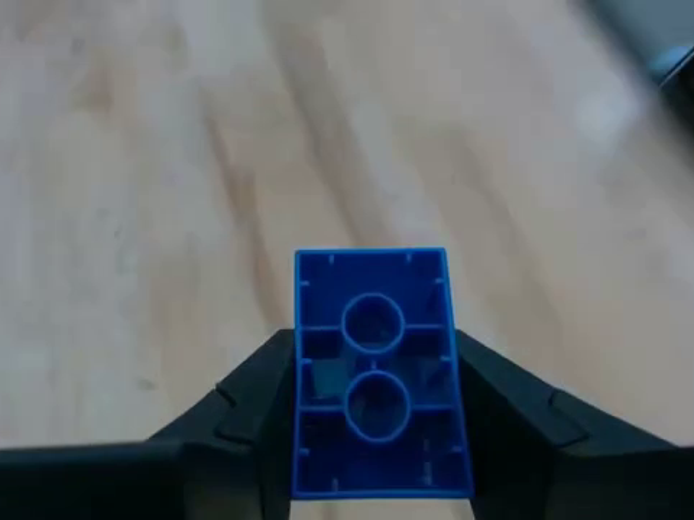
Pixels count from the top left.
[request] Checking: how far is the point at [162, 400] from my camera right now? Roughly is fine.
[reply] ~19 centimeters
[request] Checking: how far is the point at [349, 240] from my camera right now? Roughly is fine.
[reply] ~22 centimeters
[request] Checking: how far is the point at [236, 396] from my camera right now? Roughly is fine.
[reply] ~7 centimeters
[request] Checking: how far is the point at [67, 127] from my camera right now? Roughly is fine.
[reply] ~24 centimeters
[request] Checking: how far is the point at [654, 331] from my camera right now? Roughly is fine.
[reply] ~20 centimeters
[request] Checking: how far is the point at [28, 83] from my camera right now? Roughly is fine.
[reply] ~25 centimeters
